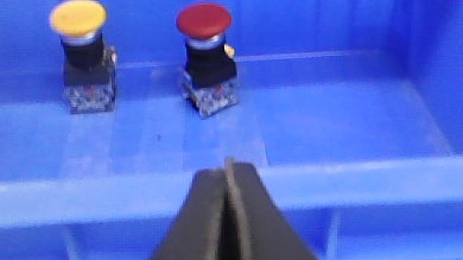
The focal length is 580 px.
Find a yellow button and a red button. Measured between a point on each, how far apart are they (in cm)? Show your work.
Yellow button: at (77, 17), depth ≈ 39.1 cm
Red button: at (201, 21), depth ≈ 38.5 cm
Gap in the image plane ≈ 8.3 cm
Depth gap = 39.1 − 38.5 = 0.6 cm
Distance = √(gap in the image plane² + depth gap²) = √(8.3² + 0.6²) = 8.3 cm
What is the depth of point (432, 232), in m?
0.16
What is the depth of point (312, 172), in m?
0.15
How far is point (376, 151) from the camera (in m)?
0.38
